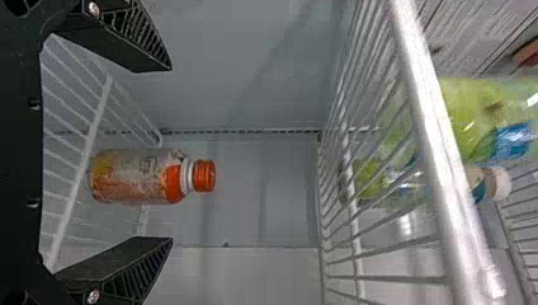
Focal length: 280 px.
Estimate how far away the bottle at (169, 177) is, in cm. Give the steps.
Real span: about 13.2 cm
Endpoints: (88, 177), (215, 177)
Span in pixels = 215 - 88 = 127 px
Distance from the camera = focal length * real span / span in pixels = 280 * 13.2 / 127 = 29.1 cm
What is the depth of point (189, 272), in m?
0.410
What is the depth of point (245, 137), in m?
0.496
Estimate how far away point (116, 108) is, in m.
0.382
